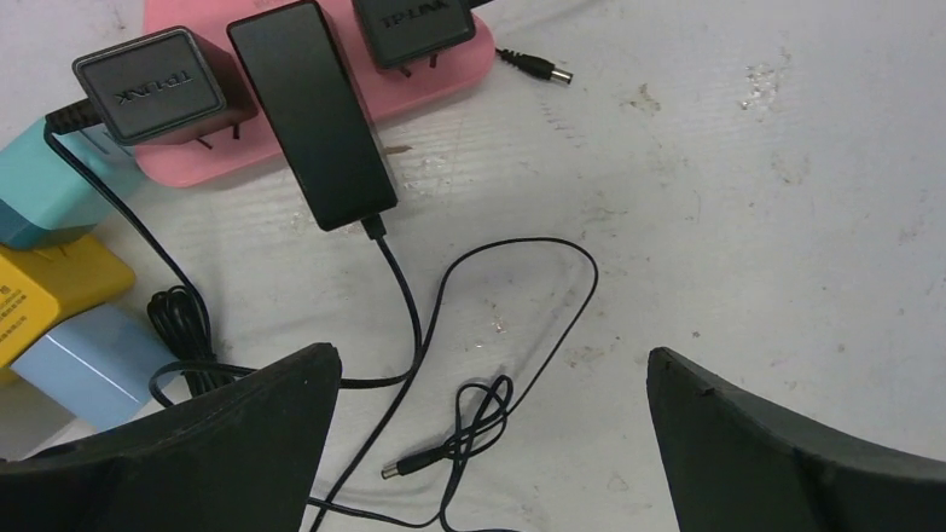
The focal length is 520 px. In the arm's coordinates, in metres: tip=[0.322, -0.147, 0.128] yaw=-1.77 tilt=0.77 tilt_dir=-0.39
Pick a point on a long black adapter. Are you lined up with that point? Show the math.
Long black adapter: pixel (313, 115)
Spot straight below the gripper: (458, 299)
Error right in the picture ≈ -0.053 m
Error up in the picture ≈ 0.073 m
Picture right, in the arm's axes = (cos(yaw), sin(yaw)) = (cos(-1.77), sin(-1.77)) = (-0.198, -0.980)
Picture up, in the arm's axes = (-sin(yaw), cos(yaw)) = (0.980, -0.198)
Move = error right × picture right + error up × picture up = -0.053 × (-0.198, -0.980) + 0.073 × (0.980, -0.198) = (0.082, 0.037) m
New position = tip + move = (0.322, -0.147) + (0.082, 0.037) = (0.404, -0.110) m
Distance to move = √(0.082² + 0.037²) = 0.090 m
Lined up (within 0.02 m)? 0.090 ≥ 0.02, so no
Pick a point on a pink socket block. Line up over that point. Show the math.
Pink socket block: pixel (451, 75)
Spot straight below the gripper: (458, 299)
Error right in the picture ≈ -0.005 m
Error up in the picture ≈ 0.098 m
Picture right, in the arm's axes = (cos(yaw), sin(yaw)) = (cos(-1.77), sin(-1.77)) = (-0.198, -0.980)
Picture up, in the arm's axes = (-sin(yaw), cos(yaw)) = (0.980, -0.198)
Move = error right × picture right + error up × picture up = -0.005 × (-0.198, -0.980) + 0.098 × (0.980, -0.198) = (0.097, -0.015) m
New position = tip + move = (0.322, -0.147) + (0.097, -0.015) = (0.419, -0.162) m
Distance to move = √(0.097² + (-0.015)²) = 0.098 m
Lined up before moving (within 0.02 m)? 0.098 ≥ 0.02, so no
